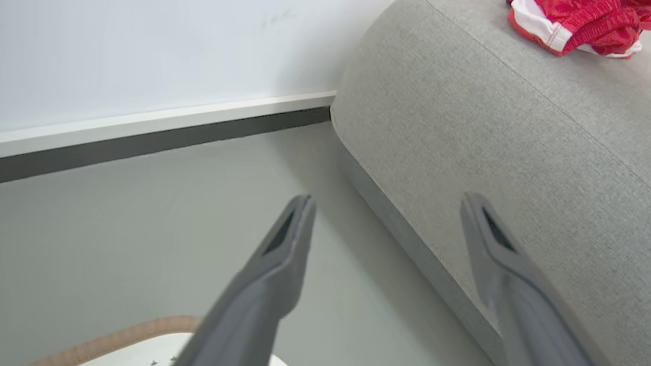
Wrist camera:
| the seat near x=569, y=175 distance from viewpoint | 29.8 centimetres |
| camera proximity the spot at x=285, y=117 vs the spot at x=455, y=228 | the spot at x=455, y=228 |
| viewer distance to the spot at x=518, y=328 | 6.5 centimetres |
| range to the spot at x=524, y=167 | 32.2 centimetres |
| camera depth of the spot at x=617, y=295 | 27.9 centimetres |
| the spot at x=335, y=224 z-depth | 56.9 centimetres |
